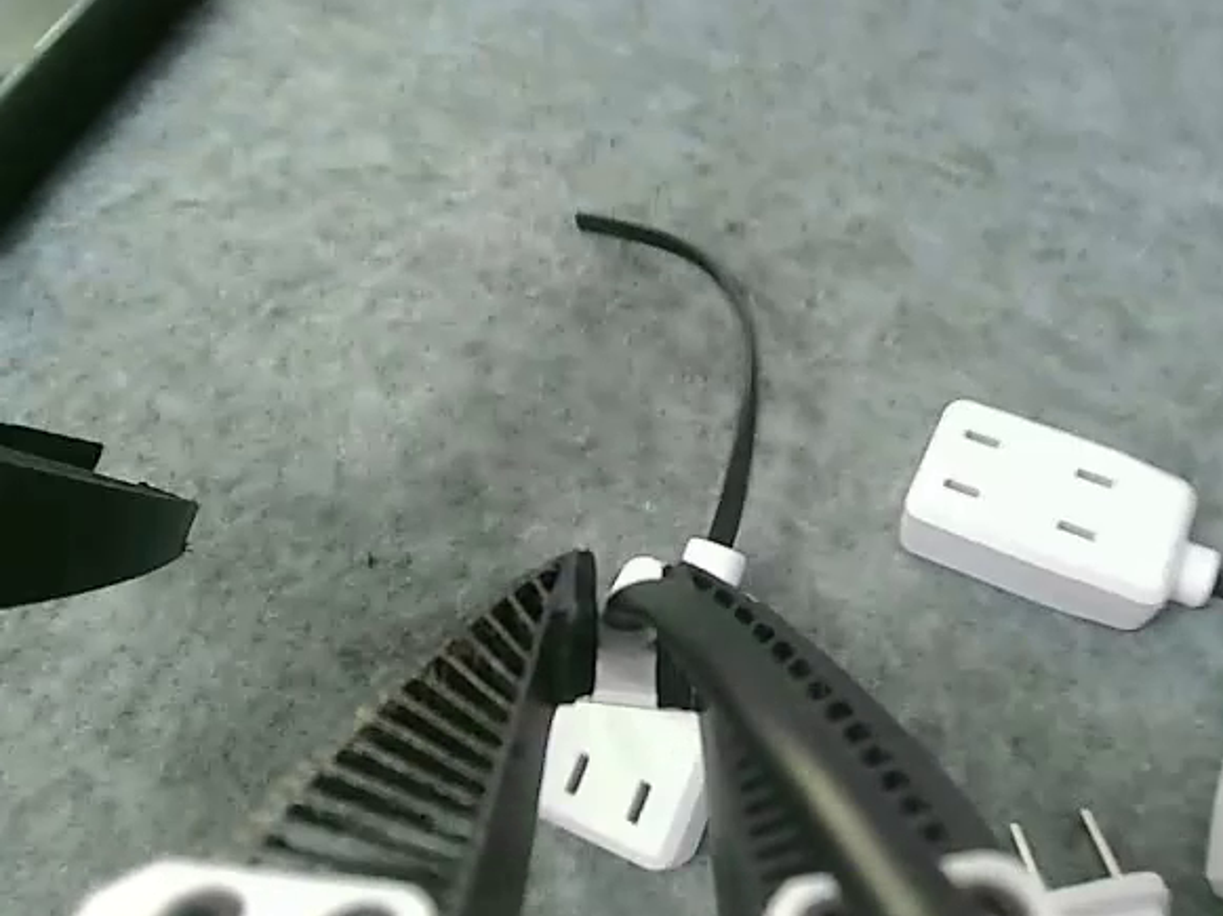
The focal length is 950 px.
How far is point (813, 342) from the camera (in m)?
0.229
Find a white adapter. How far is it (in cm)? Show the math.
Pixel: (1049, 516)
Edges: (1038, 600), (1096, 444)
Apparent size = sqrt((1096 - 1038)^2 + (600 - 444)^2) = 166 px
Actual size ≈ 3.2 cm
Depth = focal length * actual size / apparent size = 950 * 3.2 / 166 = 18.3 cm
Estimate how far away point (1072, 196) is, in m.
0.245
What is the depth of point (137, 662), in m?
0.205
